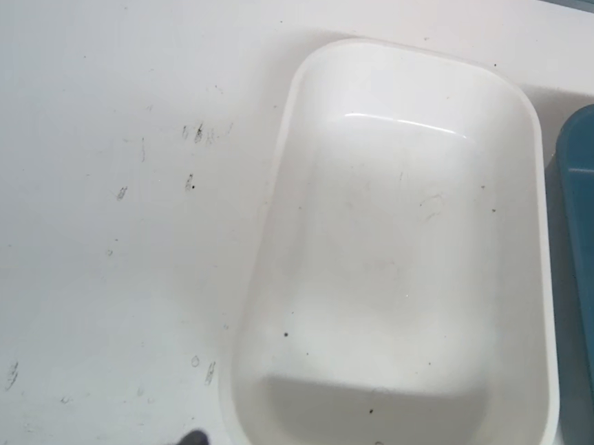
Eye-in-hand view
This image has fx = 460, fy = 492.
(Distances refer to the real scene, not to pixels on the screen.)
The distance of pixel [262, 6] from pixel [89, 181] is about 189 mm.
The distance between the camera and pixel [262, 6] comes out to 403 mm.
The estimated depth of pixel [89, 181] from the camera is 340 mm.
Pixel [432, 172] is at a depth of 332 mm.
